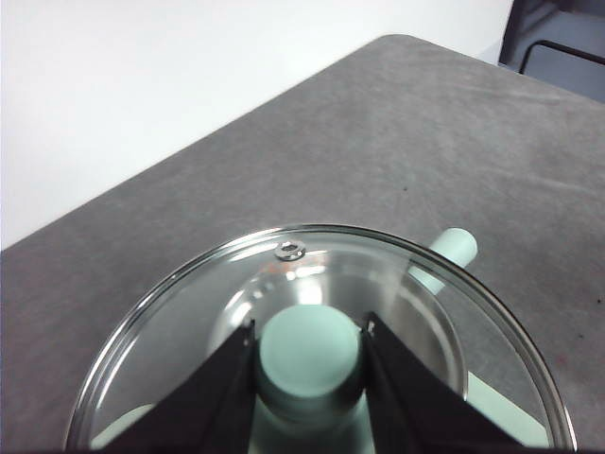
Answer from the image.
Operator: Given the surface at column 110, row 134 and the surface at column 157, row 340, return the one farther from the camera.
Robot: surface at column 110, row 134
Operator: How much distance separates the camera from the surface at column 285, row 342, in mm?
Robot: 111
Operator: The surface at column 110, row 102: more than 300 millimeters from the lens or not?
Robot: yes
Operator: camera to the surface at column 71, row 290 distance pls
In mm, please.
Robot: 462
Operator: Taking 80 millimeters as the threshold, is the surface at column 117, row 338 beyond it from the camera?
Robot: yes
